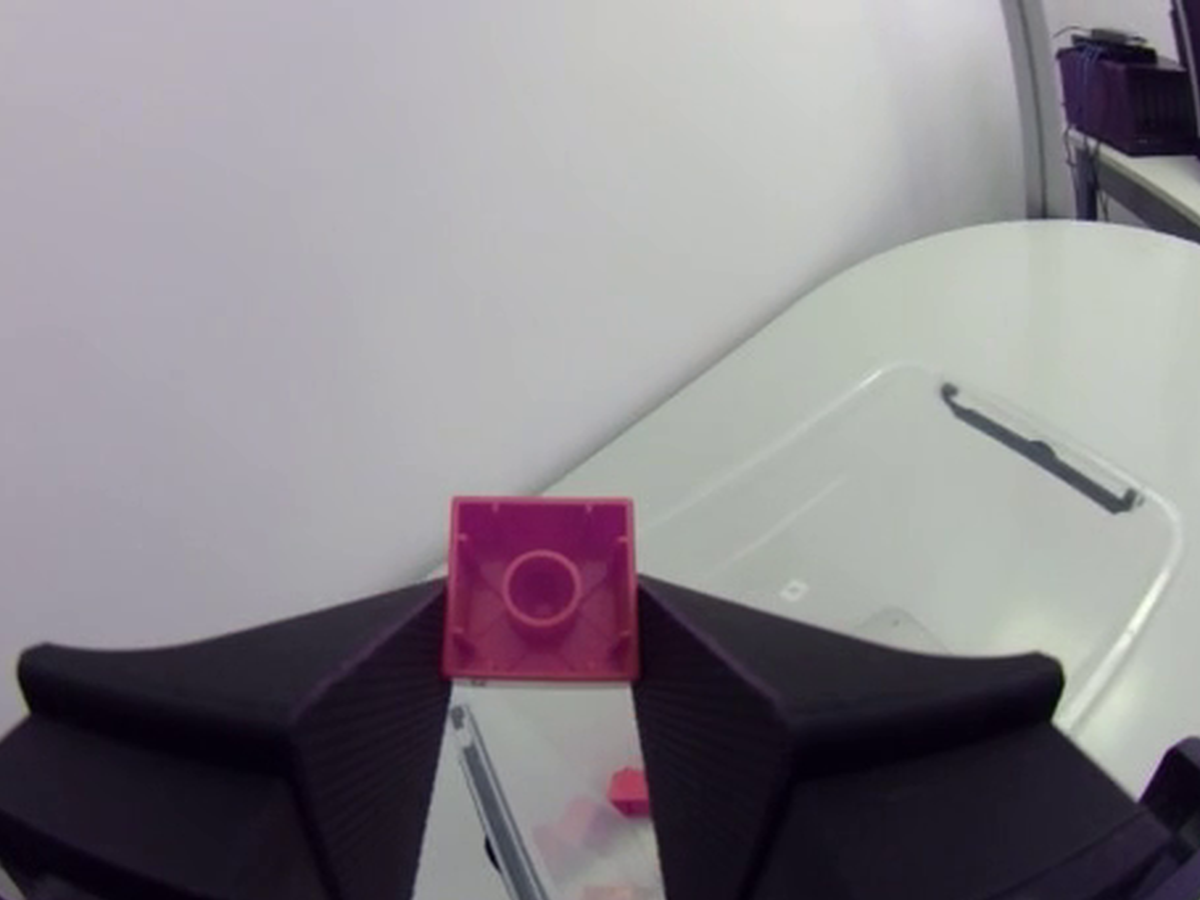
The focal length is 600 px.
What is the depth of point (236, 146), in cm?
35.0
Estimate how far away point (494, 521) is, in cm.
10.2
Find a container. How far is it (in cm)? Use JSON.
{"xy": [1040, 566], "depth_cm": 30.3}
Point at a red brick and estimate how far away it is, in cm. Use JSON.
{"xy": [544, 587], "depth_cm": 9.9}
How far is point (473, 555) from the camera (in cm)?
10.1
